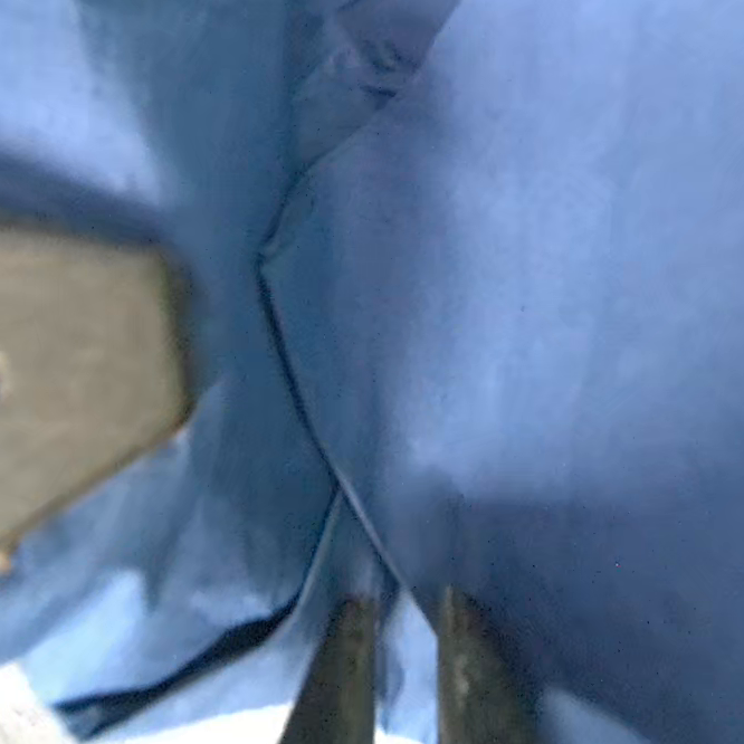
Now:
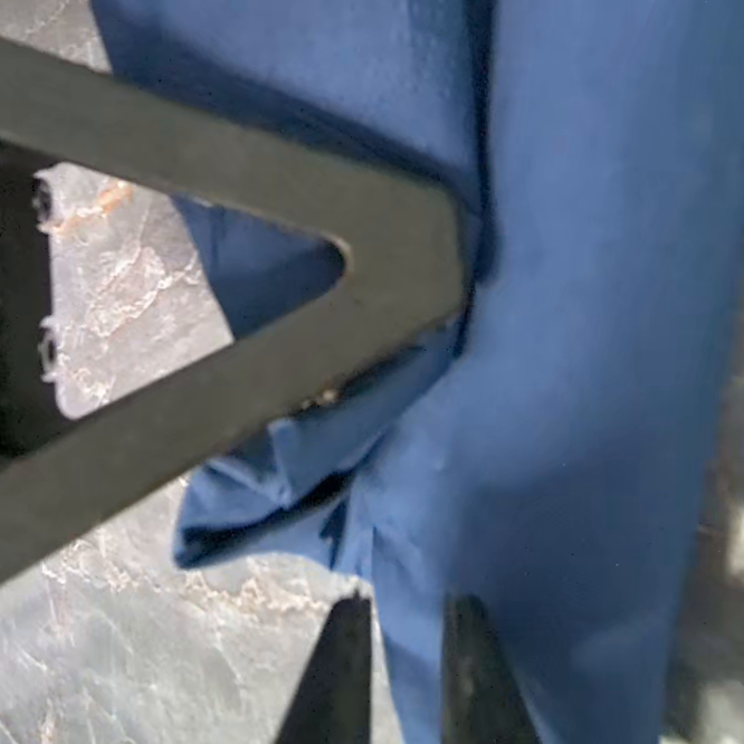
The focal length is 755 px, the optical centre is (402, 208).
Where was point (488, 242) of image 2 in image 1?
moved
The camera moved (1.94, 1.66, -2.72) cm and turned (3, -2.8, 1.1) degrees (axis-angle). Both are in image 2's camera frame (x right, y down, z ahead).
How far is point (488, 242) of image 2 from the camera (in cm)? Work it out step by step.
Same point in image 1: it moved, so can't triangulate
Depth by eye ≈ 9.8 cm
